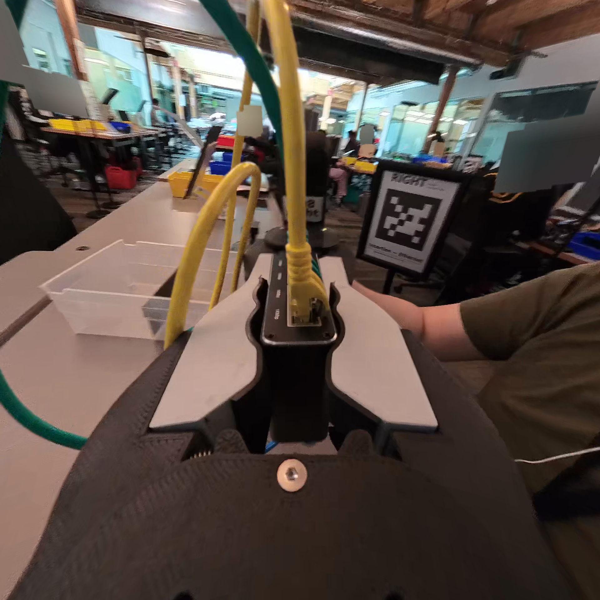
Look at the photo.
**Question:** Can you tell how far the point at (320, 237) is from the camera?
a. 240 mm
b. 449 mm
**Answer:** a. 240 mm

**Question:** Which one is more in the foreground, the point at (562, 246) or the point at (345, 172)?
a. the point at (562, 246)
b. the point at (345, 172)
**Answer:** a. the point at (562, 246)

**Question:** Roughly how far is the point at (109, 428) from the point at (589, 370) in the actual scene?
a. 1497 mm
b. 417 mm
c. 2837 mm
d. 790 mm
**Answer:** b. 417 mm

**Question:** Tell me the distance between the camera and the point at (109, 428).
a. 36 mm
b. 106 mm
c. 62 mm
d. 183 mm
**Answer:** c. 62 mm

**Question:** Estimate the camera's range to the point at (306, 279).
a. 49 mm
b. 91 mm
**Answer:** b. 91 mm

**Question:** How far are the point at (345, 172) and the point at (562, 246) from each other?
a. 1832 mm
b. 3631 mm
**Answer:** b. 3631 mm

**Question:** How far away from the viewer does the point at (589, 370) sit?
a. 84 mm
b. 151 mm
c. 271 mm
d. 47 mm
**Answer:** c. 271 mm

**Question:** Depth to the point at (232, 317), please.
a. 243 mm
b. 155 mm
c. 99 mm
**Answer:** c. 99 mm

